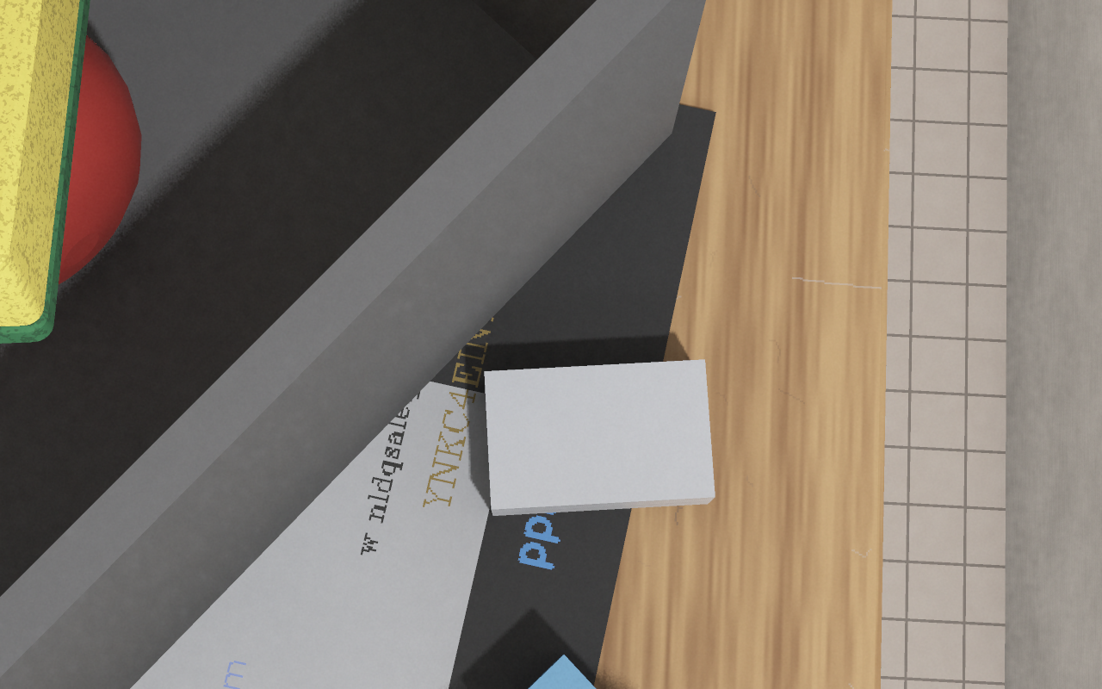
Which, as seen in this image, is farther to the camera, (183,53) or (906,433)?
(906,433)

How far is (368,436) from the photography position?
1.437 feet

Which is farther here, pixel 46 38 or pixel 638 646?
pixel 638 646

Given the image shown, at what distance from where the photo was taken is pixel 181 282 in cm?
45.2

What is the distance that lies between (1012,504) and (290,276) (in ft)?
2.838

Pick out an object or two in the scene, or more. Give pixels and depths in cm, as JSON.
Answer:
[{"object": "block", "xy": [598, 437], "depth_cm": 43.0}]

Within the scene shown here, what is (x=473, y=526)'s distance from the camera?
444 mm

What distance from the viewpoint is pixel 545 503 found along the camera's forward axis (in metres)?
0.426

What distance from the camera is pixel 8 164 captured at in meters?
0.331

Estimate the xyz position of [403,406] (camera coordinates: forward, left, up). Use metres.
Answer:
(0.446, 0.038, -0.016)

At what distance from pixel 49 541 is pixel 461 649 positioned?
4.27 inches

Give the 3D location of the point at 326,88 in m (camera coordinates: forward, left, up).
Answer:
(0.462, 0.060, 0.068)

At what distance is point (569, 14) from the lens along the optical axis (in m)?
0.412

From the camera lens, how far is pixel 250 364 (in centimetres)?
33.0

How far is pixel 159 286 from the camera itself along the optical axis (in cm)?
45.2

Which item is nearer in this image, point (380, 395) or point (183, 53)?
point (380, 395)

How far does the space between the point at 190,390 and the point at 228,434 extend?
0.407 feet

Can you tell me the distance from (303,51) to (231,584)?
0.142 m
